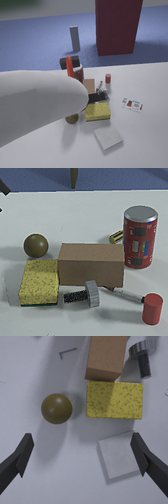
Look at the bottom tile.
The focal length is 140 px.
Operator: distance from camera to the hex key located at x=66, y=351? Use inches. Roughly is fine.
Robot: 11 in
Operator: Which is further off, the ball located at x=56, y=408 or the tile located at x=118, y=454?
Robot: the tile
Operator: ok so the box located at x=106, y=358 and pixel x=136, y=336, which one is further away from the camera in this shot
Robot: pixel x=136, y=336
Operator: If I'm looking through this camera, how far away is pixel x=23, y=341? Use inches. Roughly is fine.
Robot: 11 in
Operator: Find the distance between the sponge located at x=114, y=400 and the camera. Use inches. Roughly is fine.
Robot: 10 in
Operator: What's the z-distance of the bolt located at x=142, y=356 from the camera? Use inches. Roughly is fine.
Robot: 10 in
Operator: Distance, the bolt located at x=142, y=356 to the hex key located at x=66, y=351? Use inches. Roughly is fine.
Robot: 6 in
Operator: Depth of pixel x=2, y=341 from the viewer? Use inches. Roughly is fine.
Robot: 11 in
